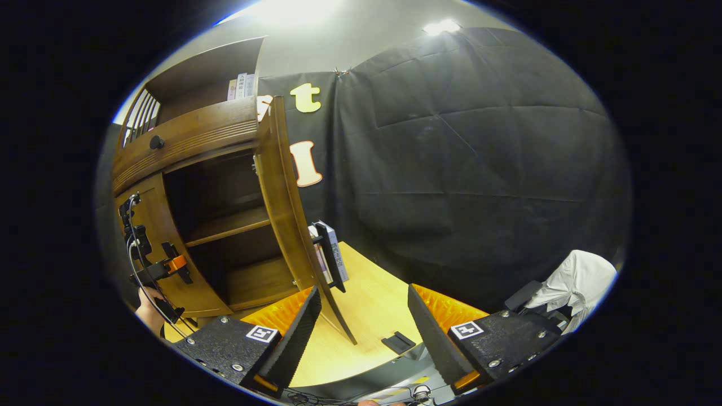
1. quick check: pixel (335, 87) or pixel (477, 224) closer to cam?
pixel (477, 224)
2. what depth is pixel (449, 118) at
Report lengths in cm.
53.9 cm
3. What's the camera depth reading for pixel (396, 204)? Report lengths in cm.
81.5 cm
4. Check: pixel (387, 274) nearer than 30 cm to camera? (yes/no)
no
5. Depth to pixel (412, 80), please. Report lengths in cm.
60.2 cm
